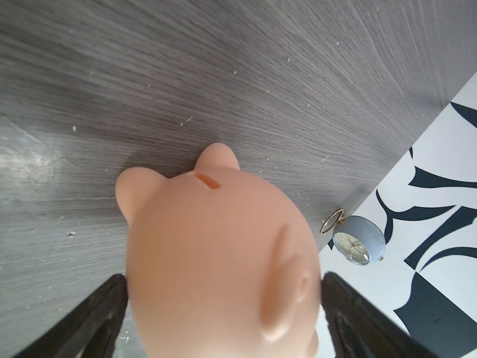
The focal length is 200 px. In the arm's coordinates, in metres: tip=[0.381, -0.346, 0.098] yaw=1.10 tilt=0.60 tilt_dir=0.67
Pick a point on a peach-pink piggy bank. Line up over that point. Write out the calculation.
Peach-pink piggy bank: at (223, 269)
Where the gripper would land: (164, 182)
Error right in the picture ≈ -0.002 m
Error up in the picture ≈ 0.025 m (measured in the arm's xy plane; from this camera angle, the point appears below the landing spot)
Picture right, in the arm's axes = (cos(yaw), sin(yaw)) = (cos(1.10), sin(1.10)) = (0.454, 0.891)
Picture up, in the arm's axes = (-sin(yaw), cos(yaw)) = (-0.891, 0.454)
Move = error right × picture right + error up × picture up = -0.002 × (0.454, 0.891) + 0.025 × (-0.891, 0.454) = (-0.023, 0.010) m
Goal = tip + move = (0.381, -0.346) + (-0.023, 0.010) = (0.358, -0.336) m
Distance to move = √((-0.023)² + 0.010²) = 0.025 m
Lined up to begin with (within 0.02 m)? 0.025 ≥ 0.02, so no
